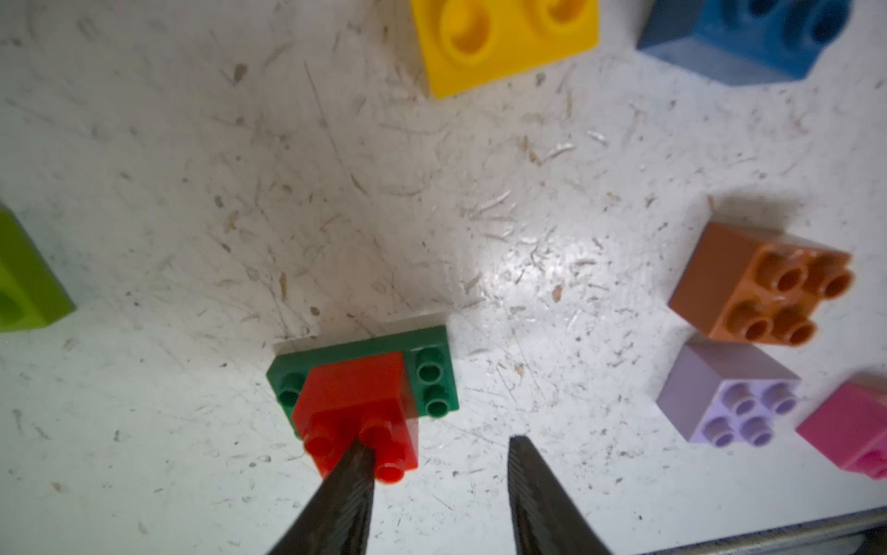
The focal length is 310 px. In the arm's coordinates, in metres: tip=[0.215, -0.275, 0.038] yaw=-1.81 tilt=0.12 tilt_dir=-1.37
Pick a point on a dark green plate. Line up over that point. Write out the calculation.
Dark green plate: pixel (429, 379)
Where the gripper would land: (436, 406)
Gap right in the image ≈ -0.003 m
Gap up in the image ≈ 0.012 m
Image right, in the arm's axes = (cos(yaw), sin(yaw)) = (cos(-1.81), sin(-1.81)) = (-0.237, -0.972)
Image up, in the arm's axes = (-sin(yaw), cos(yaw)) = (0.972, -0.237)
Move = gap right × image right + gap up × image up = -0.003 × (-0.237, -0.972) + 0.012 × (0.972, -0.237) = (0.012, 0.000) m
Target = tip + move = (0.215, -0.275) + (0.012, 0.000) = (0.227, -0.275) m
Distance to move = √(0.012² + 0.000²) = 0.012 m
Lined up before the move (within 0.02 m)? 0.012 < 0.02, so yes
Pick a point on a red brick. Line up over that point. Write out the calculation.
Red brick: pixel (357, 409)
Where the gripper would land: (436, 406)
Gap right in the image ≈ -0.024 m
Gap up in the image ≈ 0.018 m
Image right, in the arm's axes = (cos(yaw), sin(yaw)) = (cos(-1.81), sin(-1.81)) = (-0.237, -0.972)
Image up, in the arm's axes = (-sin(yaw), cos(yaw)) = (0.972, -0.237)
Move = gap right × image right + gap up × image up = -0.024 × (-0.237, -0.972) + 0.018 × (0.972, -0.237) = (0.023, 0.019) m
Target = tip + move = (0.215, -0.275) + (0.023, 0.019) = (0.238, -0.256) m
Distance to move = √(0.023² + 0.019²) = 0.030 m
Lined up before the move (within 0.02 m)? 0.030 ≥ 0.02, so no
